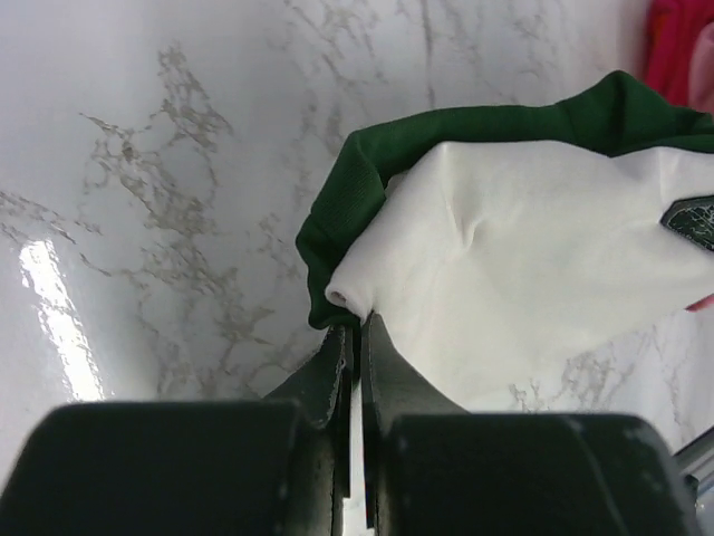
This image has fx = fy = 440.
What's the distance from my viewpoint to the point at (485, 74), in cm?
I'd say 30 centimeters.
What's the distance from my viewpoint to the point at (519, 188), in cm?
I'd say 18 centimeters.
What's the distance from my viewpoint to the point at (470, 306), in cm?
I'd say 20 centimeters.
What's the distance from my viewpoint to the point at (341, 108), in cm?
I'd say 26 centimeters.
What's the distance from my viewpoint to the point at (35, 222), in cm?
I'd say 20 centimeters.
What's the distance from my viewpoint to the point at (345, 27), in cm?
I'd say 25 centimeters.
